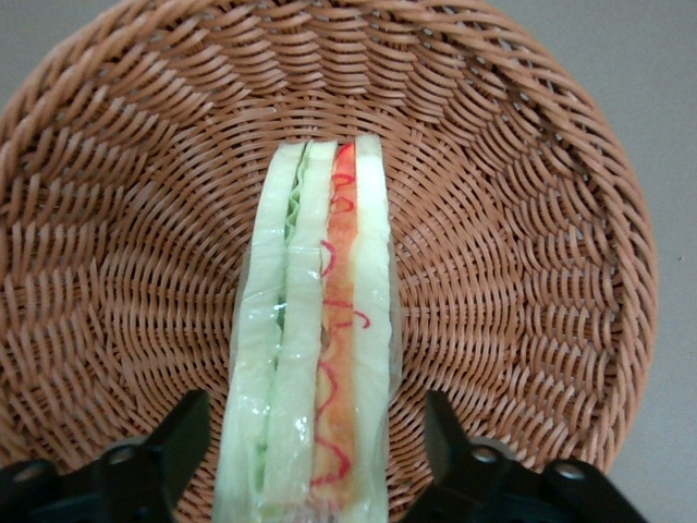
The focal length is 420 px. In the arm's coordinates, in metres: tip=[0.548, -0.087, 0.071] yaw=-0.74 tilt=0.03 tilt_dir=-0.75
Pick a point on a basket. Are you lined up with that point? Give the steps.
Basket: at (524, 218)
Going straight down, the gripper lands at: (320, 402)
Gap right in the image ≈ 0.098 m
Gap up in the image ≈ 0.068 m
Image right, in the arm's axes = (cos(yaw), sin(yaw)) = (cos(-0.74), sin(-0.74)) = (0.738, -0.674)
Image up, in the arm's axes = (-sin(yaw), cos(yaw)) = (0.674, 0.738)
Move = gap right * image right + gap up * image up = 0.098 * (0.738, -0.674) + 0.068 * (0.674, 0.738) = (0.118, -0.016) m
Target = tip + move = (0.548, -0.087) + (0.118, -0.016) = (0.666, -0.103) m
Distance to move = sqrt(0.118^2 + (-0.016)^2) = 0.119 m
Lined up (within 0.02 m)? 0.119 >= 0.02, so no
